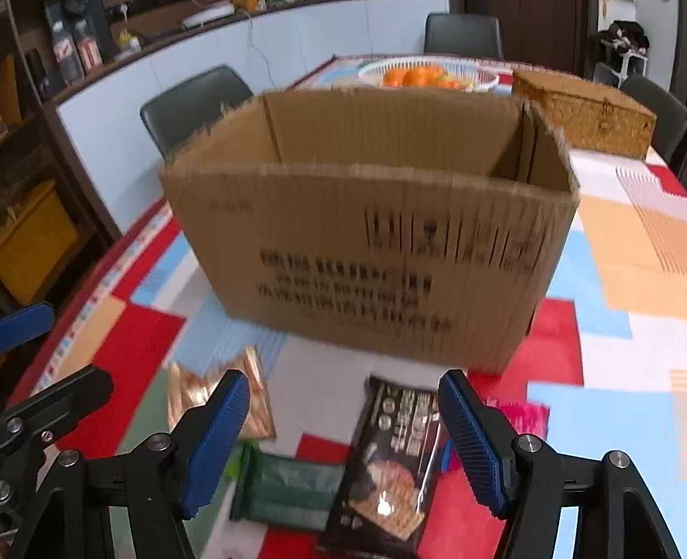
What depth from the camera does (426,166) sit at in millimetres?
273

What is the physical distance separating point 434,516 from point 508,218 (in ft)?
0.574

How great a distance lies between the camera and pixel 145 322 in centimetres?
30.5

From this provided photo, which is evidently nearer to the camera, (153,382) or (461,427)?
(461,427)

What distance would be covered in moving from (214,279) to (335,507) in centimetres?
18.2

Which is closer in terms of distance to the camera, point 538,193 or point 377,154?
point 538,193

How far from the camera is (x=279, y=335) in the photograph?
27.4 centimetres

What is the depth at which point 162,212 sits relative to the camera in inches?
17.38

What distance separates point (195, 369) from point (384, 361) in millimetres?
157

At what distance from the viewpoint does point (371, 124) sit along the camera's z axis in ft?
0.856

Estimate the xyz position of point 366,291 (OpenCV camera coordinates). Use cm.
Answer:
(1.3, 0.7, 19.3)

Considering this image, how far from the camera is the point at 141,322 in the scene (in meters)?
0.306

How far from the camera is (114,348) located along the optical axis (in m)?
0.285

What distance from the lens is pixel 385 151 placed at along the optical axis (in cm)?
27.6

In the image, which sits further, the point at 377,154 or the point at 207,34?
the point at 207,34

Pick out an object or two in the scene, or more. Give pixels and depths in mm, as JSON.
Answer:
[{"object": "wicker case", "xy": [582, 117], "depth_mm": 388}, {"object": "black biscuit packet", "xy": [389, 476], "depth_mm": 172}, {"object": "pink packet", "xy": [526, 414], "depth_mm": 171}, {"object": "tan packet", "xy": [193, 391], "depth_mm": 208}, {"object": "green packet", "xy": [290, 492], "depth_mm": 171}, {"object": "open cardboard box", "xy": [372, 245], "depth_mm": 164}]

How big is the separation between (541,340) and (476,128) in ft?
0.569

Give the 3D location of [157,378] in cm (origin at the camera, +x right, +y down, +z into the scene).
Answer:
(-16.4, 8.7, 25.9)
